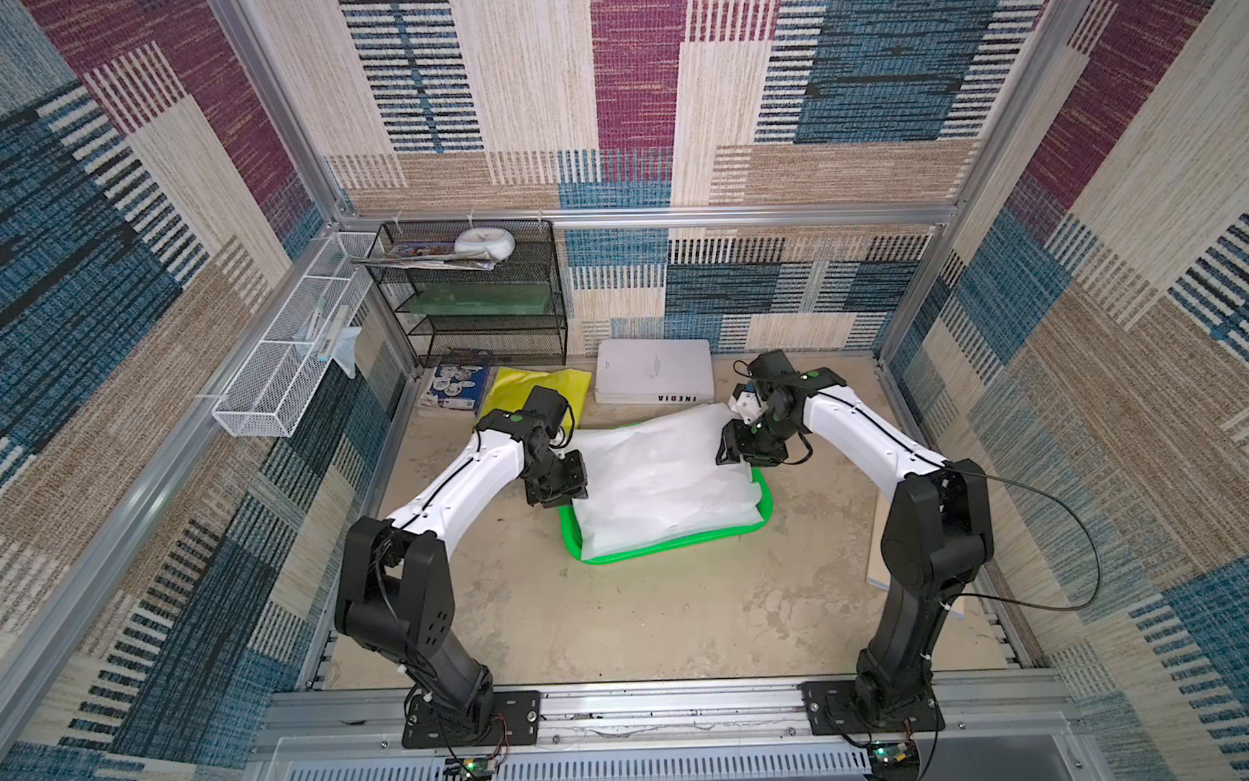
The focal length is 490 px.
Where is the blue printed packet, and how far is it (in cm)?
(458, 387), 113.9 cm
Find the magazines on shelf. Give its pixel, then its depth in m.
(430, 253), 0.944 m
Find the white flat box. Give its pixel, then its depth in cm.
(631, 371), 115.4 cm
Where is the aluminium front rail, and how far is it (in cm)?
(689, 731), 73.9 cm
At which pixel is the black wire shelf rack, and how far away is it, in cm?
(481, 292), 108.7 cm
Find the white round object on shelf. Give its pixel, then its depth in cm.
(498, 243), 90.1 cm
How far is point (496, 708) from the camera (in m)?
0.750
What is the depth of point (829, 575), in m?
0.894
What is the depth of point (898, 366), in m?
1.216
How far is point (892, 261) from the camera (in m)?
1.072
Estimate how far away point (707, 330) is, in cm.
121.2
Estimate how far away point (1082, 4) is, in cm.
70.4
